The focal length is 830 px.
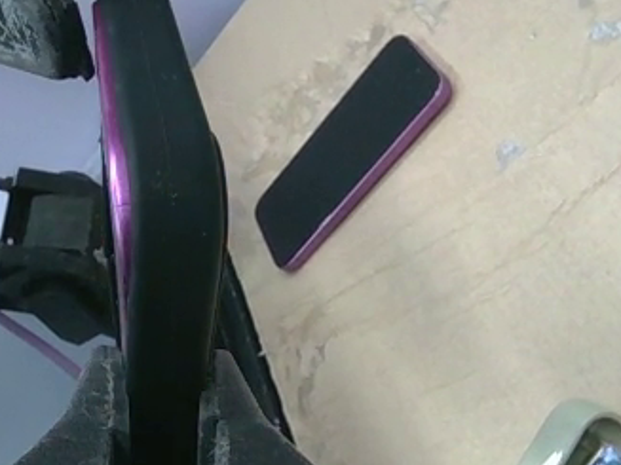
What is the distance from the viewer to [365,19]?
0.56m

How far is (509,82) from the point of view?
1.447 ft

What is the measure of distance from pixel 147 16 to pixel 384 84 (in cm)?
39.2

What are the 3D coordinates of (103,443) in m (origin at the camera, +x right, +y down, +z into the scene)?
(-0.024, 0.025, 0.093)

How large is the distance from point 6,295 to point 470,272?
9.99 inches

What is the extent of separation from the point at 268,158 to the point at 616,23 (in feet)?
0.79

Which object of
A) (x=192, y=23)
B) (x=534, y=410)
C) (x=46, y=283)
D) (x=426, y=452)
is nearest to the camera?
(x=534, y=410)

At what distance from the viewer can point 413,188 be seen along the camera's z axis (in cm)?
46.1

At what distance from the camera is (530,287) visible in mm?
382

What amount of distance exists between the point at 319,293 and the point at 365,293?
3.5cm

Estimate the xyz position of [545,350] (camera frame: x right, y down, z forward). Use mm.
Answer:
(97, 50, 364)

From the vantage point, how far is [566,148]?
0.40m

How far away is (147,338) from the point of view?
0.10 meters

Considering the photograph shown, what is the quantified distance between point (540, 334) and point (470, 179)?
0.320 ft

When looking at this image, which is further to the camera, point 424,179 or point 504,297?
point 424,179

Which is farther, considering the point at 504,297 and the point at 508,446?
the point at 504,297

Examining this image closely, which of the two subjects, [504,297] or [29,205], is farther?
[29,205]

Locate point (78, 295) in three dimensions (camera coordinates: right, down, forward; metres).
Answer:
(-0.133, 0.036, 0.458)

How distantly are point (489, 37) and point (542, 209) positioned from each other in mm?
118

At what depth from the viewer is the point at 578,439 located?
0.31m

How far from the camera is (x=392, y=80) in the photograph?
49.5cm

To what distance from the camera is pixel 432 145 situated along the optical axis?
463 mm

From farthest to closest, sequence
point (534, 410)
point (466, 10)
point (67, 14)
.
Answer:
point (466, 10), point (534, 410), point (67, 14)
